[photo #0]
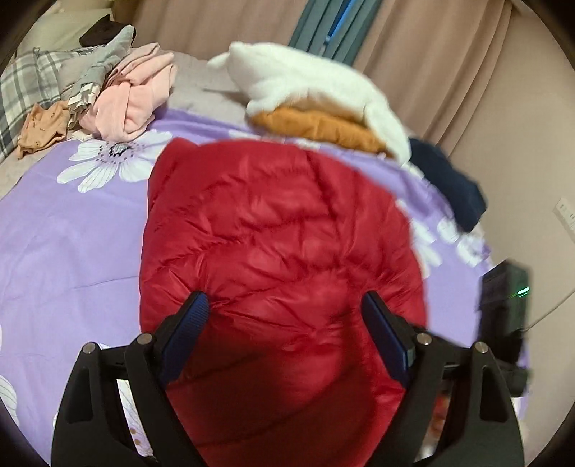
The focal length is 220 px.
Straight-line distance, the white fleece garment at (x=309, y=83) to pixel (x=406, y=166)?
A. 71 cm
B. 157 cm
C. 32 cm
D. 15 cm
C

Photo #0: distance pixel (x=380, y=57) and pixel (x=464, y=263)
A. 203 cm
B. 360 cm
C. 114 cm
C

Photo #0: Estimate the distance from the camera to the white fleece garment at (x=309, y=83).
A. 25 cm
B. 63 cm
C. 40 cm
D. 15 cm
C

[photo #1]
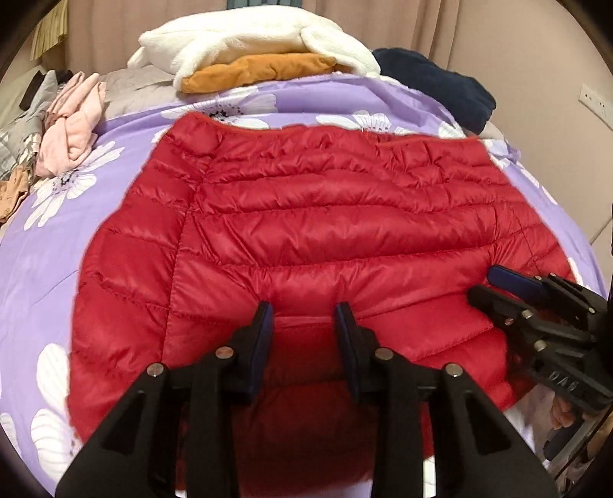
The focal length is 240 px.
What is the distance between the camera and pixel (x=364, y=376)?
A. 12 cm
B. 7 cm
B

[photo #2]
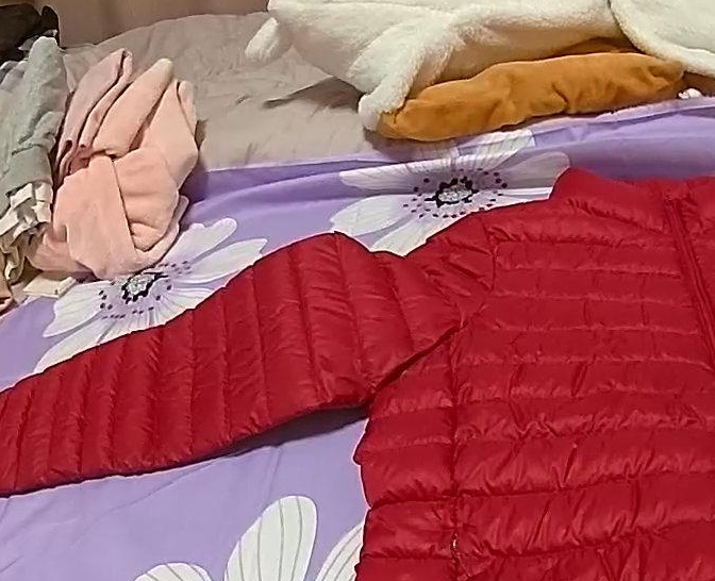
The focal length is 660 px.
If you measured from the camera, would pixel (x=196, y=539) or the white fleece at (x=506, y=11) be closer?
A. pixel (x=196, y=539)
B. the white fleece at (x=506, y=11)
A

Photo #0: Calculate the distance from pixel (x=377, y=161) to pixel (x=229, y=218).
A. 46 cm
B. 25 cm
A

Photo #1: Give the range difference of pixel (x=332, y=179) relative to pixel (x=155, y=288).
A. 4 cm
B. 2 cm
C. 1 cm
A

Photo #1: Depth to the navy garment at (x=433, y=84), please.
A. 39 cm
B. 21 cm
A

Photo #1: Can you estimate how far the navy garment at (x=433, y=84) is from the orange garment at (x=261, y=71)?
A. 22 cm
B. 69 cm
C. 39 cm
C

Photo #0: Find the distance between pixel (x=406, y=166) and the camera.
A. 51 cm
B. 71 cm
A

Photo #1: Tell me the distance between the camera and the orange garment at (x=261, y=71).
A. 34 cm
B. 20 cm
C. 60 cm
A

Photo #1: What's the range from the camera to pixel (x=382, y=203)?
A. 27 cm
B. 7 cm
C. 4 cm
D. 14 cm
D

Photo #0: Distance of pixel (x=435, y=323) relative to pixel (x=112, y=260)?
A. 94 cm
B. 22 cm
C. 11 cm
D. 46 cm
D

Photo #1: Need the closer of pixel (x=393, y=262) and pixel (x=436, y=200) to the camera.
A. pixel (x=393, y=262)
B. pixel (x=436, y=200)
A

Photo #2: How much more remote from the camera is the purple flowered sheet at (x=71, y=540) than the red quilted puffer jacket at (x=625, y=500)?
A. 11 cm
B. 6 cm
A

